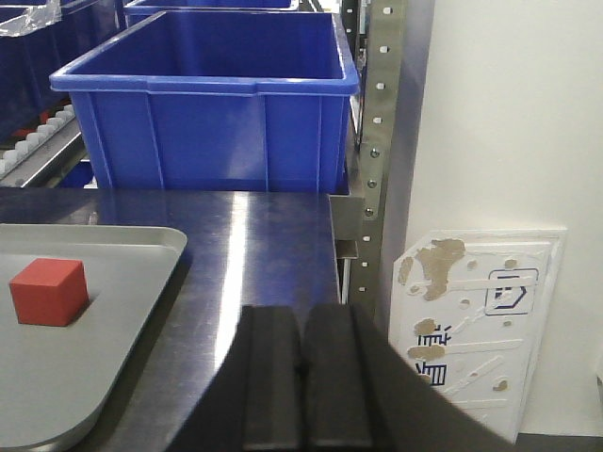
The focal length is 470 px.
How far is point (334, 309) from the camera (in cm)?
11.1
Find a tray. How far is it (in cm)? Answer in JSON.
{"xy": [141, 282], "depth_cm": 38.8}
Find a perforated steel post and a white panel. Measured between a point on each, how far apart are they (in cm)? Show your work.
Perforated steel post: at (377, 141), depth ≈ 69.8 cm
White panel: at (480, 319), depth ≈ 89.4 cm
Offset in the image plane ≈ 38.6 cm
Depth offset = 89.4 - 69.8 = 19.6 cm
Distance = √(offset in the image plane² + depth offset²) = √(38.6² + 19.6²) = 43.3 cm
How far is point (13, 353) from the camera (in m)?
0.309
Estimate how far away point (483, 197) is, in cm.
81.7
